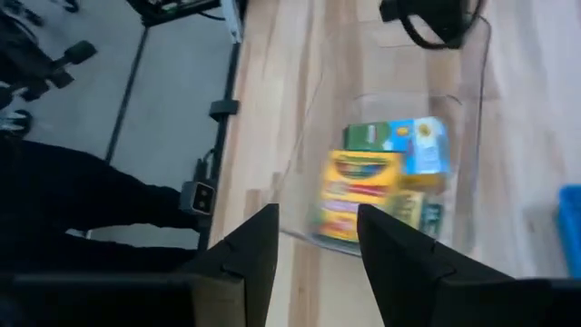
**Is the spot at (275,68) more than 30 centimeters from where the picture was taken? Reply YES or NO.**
YES.

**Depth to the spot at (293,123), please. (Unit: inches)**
18.5

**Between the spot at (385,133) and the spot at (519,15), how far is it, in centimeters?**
26.3

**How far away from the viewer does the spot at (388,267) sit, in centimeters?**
7.9

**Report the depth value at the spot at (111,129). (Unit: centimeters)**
196.8

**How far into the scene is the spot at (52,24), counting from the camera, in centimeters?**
282.6

